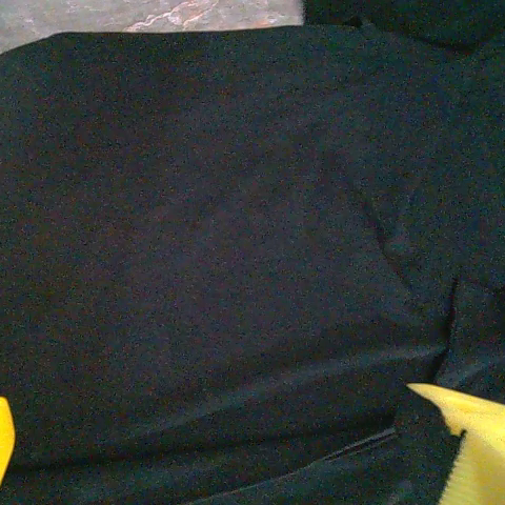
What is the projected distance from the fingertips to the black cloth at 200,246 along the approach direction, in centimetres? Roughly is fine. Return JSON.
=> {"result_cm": 19}
